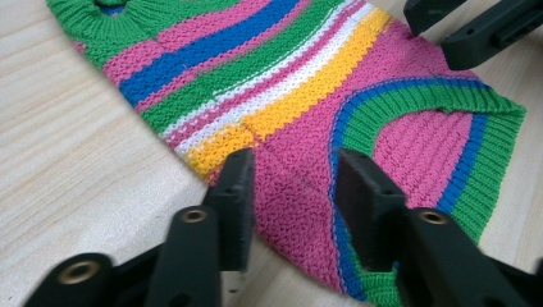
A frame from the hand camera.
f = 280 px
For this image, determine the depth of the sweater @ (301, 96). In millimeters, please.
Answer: 147
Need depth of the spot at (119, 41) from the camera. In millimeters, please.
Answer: 143
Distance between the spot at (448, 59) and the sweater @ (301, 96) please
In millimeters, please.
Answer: 81
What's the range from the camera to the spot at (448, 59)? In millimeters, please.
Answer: 147
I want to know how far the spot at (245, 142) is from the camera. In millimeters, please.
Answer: 130
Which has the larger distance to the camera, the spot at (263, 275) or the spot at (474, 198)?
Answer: spot at (474, 198)
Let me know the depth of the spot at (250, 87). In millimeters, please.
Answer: 145
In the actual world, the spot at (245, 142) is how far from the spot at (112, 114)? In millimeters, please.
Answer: 66
